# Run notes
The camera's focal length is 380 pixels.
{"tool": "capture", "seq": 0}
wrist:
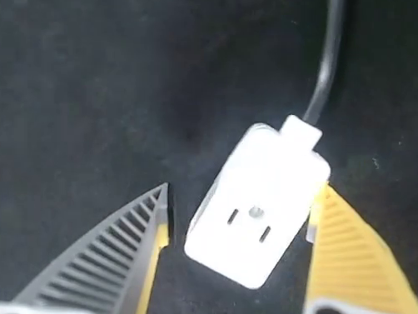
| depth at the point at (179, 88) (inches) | 5.0 |
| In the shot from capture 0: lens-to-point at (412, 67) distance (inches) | 4.7 |
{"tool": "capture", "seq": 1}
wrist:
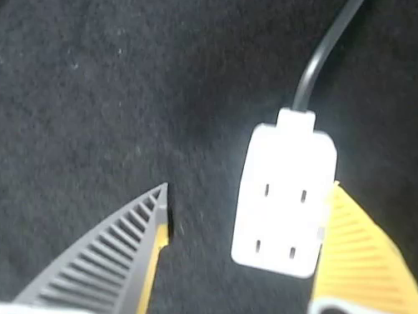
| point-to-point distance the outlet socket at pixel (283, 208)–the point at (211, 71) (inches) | 2.1 |
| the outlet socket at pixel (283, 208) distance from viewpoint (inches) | 4.8 |
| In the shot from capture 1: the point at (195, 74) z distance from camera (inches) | 5.3 |
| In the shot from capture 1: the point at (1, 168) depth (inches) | 5.7 |
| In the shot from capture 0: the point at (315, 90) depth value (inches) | 4.9 |
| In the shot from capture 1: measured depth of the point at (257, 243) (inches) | 5.0 |
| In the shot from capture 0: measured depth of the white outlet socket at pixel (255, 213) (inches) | 4.7 |
